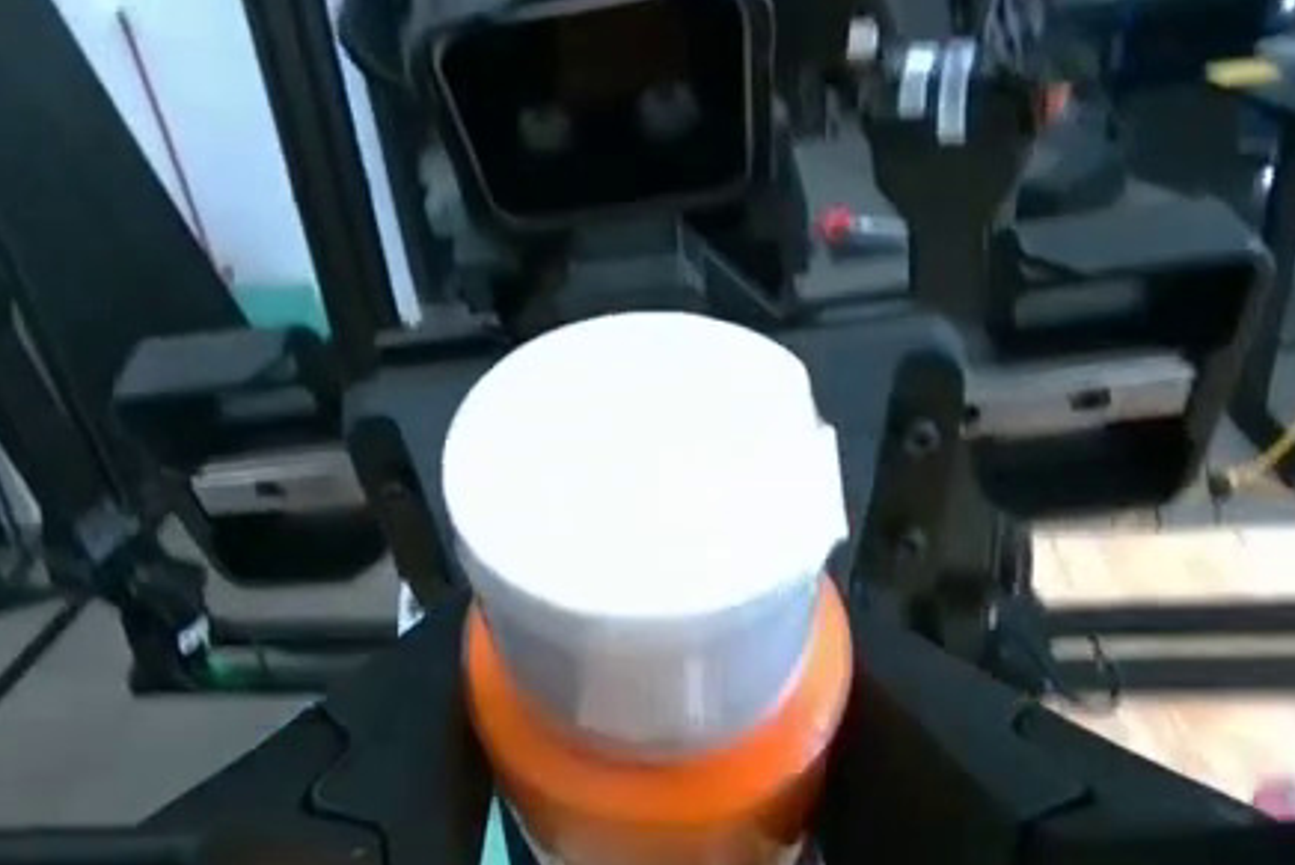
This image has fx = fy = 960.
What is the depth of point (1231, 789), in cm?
55.5
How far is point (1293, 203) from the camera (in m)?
1.998
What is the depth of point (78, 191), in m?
2.739
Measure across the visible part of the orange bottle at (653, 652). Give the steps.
Physical size ≈ 3.2 cm
Endpoints: (468, 675), (848, 630)
Size in the image = √((848 − 468)² + (675 − 630)²) = 383 px
